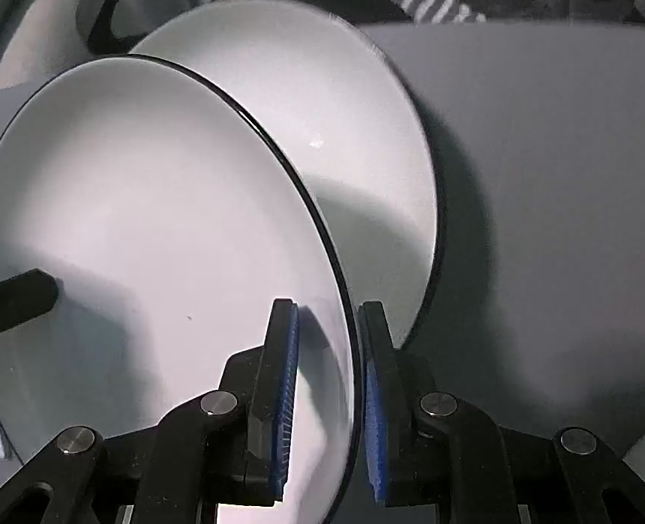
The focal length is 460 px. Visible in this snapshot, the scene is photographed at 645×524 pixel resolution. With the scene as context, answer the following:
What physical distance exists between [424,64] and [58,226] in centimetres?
15.5

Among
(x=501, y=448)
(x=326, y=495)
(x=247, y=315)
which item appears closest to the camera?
(x=501, y=448)

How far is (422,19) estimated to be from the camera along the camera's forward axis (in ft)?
1.150

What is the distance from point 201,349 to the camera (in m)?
0.152

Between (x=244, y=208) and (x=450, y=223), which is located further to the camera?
(x=450, y=223)

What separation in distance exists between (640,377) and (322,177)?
147 mm

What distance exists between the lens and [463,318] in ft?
0.552

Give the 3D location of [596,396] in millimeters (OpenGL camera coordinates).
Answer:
(105, -55, -152)

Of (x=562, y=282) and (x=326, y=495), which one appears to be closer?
(x=326, y=495)

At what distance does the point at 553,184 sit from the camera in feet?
0.501

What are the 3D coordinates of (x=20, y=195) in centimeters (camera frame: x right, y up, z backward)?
(-11.4, 2.2, -14.7)

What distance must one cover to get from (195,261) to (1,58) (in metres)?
0.764

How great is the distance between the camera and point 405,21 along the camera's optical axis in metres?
0.362

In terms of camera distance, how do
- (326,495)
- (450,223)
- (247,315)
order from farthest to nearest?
(450,223) → (247,315) → (326,495)

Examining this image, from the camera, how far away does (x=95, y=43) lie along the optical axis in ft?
1.060

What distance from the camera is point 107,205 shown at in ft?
0.502

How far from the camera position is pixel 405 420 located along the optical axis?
0.081m

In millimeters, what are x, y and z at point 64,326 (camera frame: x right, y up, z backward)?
(-103, -29, -165)

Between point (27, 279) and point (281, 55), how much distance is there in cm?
12.6

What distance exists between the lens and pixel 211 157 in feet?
0.431

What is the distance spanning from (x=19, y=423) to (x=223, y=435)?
0.439 feet

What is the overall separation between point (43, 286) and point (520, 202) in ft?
0.590

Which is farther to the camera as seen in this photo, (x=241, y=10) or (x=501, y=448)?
(x=241, y=10)
